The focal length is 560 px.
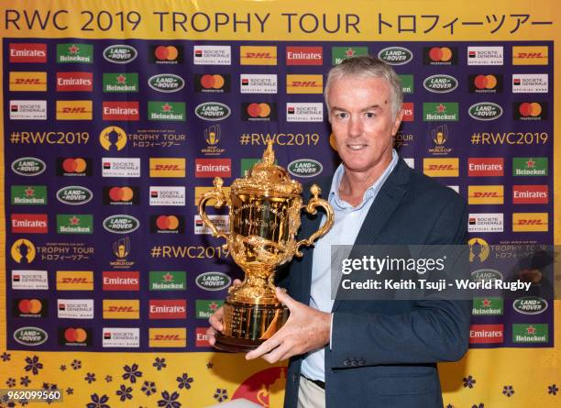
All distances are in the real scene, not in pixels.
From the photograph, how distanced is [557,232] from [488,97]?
749mm

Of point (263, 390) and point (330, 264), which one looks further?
point (263, 390)

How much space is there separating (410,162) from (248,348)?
5.30ft

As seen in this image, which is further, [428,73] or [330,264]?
[428,73]

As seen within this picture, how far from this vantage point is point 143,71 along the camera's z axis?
8.93 ft

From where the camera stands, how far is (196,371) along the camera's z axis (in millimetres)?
2764

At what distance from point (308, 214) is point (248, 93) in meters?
1.22

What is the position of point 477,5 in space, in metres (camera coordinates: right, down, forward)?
(0.96, -0.96, 2.71)

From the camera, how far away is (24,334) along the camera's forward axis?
2.76m

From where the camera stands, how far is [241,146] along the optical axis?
274 cm

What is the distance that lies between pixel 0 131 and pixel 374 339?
2.25 m

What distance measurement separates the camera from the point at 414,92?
2736 millimetres

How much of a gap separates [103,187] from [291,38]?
1.18 metres

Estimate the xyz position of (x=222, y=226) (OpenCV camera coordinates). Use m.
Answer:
(-0.28, 0.11, 2.72)

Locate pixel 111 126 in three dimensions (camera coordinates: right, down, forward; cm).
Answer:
(-83, -38, 273)

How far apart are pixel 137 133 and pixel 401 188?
163 cm

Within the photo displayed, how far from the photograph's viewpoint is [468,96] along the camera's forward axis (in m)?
2.74

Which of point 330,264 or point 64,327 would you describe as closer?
point 330,264

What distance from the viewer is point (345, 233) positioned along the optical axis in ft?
5.08

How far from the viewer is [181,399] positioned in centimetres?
276

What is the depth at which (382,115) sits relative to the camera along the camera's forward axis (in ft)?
5.00
